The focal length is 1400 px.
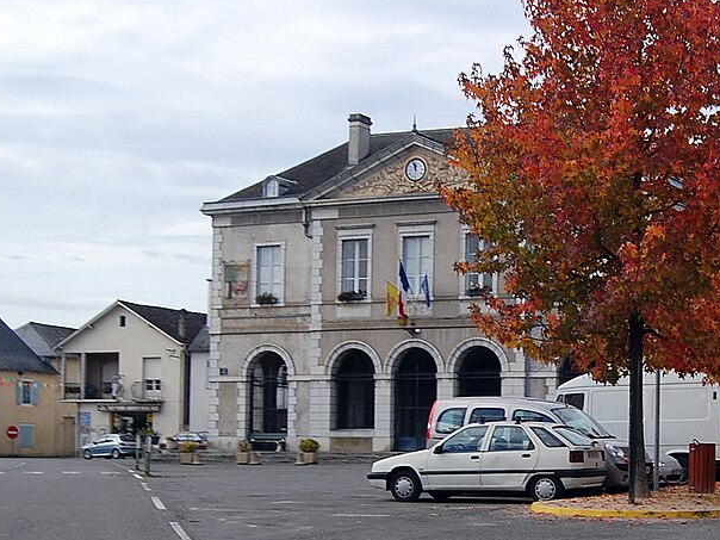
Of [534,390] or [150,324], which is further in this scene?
[150,324]

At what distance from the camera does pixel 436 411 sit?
30.3m

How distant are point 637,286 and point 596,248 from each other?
5.06ft

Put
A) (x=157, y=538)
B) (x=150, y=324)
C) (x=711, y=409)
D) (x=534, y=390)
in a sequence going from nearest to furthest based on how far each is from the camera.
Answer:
(x=157, y=538)
(x=711, y=409)
(x=534, y=390)
(x=150, y=324)

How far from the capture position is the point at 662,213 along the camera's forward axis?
21.4 metres

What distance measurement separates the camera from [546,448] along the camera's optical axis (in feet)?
76.8

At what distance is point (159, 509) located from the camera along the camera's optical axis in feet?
74.7

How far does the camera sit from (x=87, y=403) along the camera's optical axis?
256 feet

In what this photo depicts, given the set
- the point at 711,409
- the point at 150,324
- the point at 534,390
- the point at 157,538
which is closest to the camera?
the point at 157,538

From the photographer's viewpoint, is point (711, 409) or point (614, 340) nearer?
point (614, 340)

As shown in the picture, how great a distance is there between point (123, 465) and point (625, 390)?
2342 centimetres

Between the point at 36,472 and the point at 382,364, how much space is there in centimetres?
1426

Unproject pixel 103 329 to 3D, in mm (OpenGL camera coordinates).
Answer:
(-14154, -3285, -78680)

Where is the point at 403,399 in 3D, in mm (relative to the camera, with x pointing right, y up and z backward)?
(1581, -4704, -50859)

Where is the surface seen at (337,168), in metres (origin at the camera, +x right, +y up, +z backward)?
(-0.89, 4.10, -56.92)

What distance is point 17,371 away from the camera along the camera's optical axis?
81.5 m

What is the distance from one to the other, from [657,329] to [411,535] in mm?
6631

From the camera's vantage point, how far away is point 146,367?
254 ft

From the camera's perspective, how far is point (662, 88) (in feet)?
69.0

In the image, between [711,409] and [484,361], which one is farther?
[484,361]

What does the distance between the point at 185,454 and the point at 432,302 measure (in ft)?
34.1

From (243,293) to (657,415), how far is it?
32.1 m

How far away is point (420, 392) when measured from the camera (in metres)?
50.7
